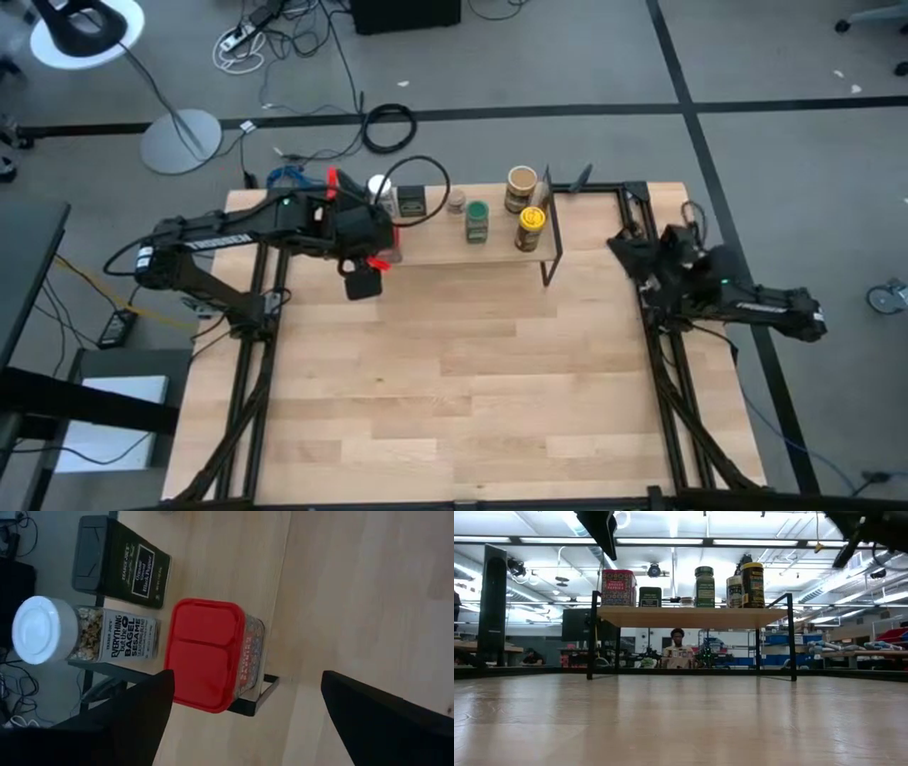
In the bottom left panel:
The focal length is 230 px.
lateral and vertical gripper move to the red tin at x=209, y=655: Left by 0.021 m and up by 0.002 m
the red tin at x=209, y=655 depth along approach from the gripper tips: 0.026 m
